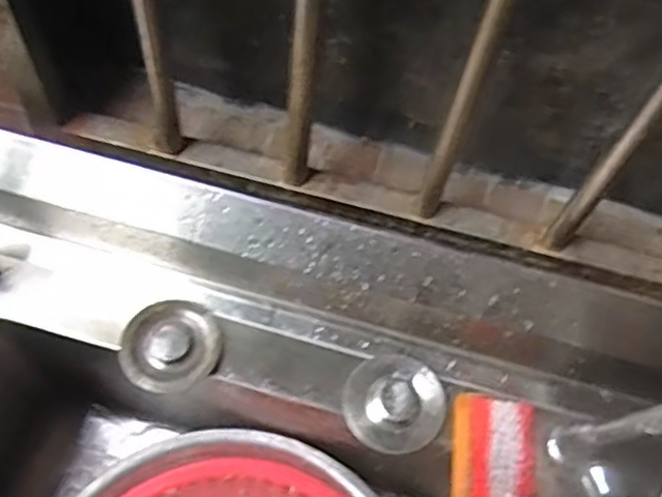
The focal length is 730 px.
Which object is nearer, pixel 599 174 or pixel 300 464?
pixel 599 174

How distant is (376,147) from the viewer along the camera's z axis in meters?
0.64

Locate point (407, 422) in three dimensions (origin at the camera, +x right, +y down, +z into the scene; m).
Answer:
(0.065, 0.148, 0.616)

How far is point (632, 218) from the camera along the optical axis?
2.066 ft

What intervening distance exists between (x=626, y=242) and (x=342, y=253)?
25.1 cm

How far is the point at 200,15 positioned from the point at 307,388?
0.32 m

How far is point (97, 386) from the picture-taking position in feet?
2.63

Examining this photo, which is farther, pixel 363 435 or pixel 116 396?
pixel 116 396

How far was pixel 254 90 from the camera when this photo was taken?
626 mm

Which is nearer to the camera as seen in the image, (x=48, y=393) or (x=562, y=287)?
(x=562, y=287)

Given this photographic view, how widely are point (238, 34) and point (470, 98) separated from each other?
20.2 cm

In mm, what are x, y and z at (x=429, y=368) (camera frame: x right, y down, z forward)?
(85, 104, 633)

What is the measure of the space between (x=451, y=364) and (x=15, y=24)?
438mm

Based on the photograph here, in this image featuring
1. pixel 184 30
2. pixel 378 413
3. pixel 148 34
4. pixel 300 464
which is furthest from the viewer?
pixel 300 464

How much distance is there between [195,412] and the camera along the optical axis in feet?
2.70

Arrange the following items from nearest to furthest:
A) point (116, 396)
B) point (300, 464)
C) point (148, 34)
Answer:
point (148, 34)
point (300, 464)
point (116, 396)

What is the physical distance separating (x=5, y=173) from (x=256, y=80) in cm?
22.2

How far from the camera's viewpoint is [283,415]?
732mm

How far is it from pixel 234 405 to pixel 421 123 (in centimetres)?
33.7

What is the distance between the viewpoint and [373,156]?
63.8 centimetres

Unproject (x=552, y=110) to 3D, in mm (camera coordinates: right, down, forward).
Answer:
(163, -102, 544)

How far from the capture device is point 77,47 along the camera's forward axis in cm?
56.5

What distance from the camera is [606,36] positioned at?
0.48m
